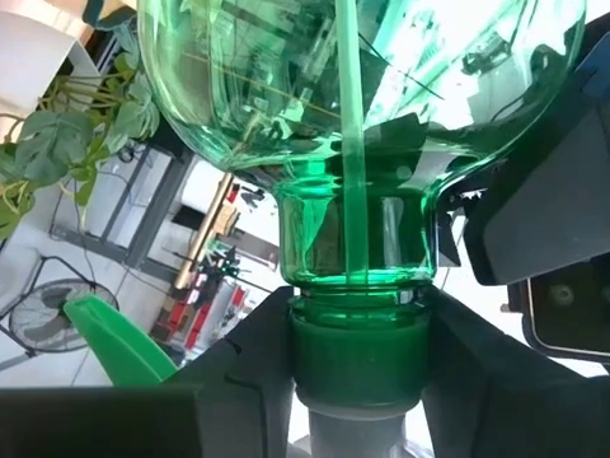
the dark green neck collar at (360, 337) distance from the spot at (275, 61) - 0.05m
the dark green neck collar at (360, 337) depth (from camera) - 0.07m
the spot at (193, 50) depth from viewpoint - 0.07m
